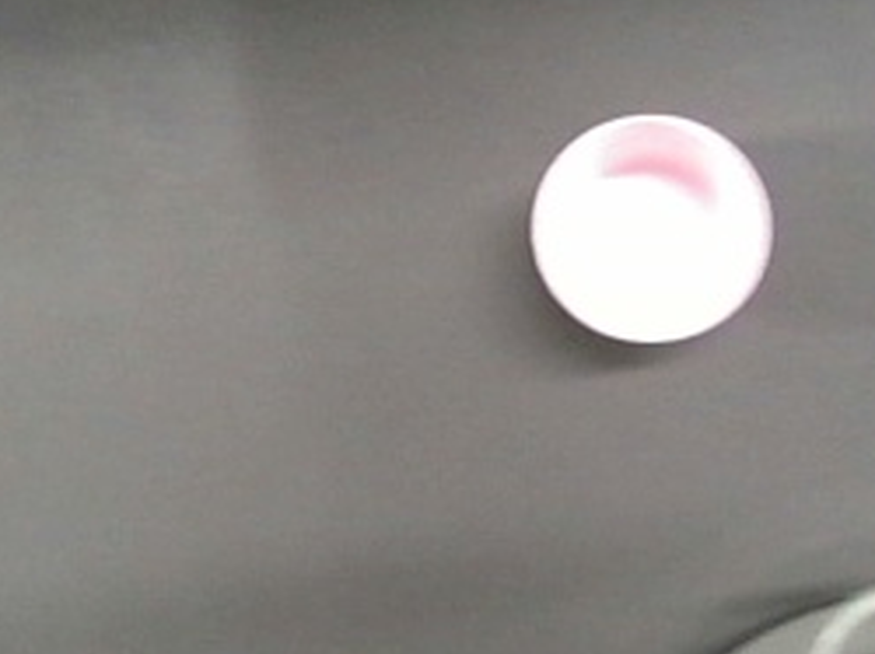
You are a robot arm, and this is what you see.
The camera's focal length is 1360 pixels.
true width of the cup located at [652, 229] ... 9.0 cm.
